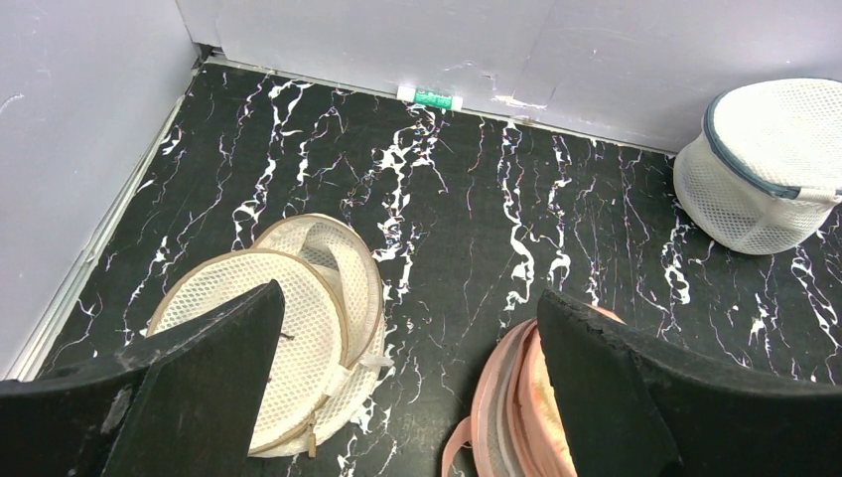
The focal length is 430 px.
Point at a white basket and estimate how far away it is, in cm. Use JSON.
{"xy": [759, 169], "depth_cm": 38.5}
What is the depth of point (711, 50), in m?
0.44
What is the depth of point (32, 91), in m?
0.33
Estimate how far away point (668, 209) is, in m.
0.49
